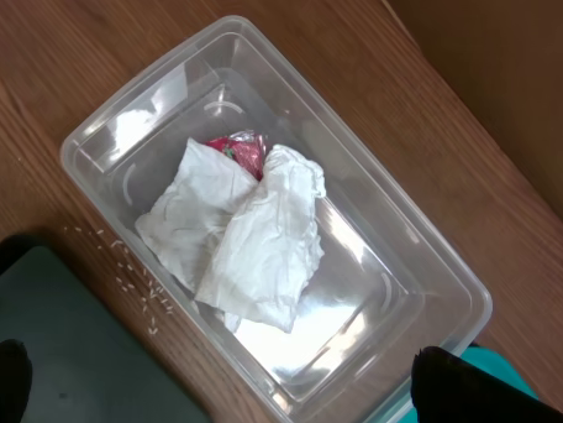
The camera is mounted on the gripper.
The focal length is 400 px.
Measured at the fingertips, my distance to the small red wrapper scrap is 12.3 inches.
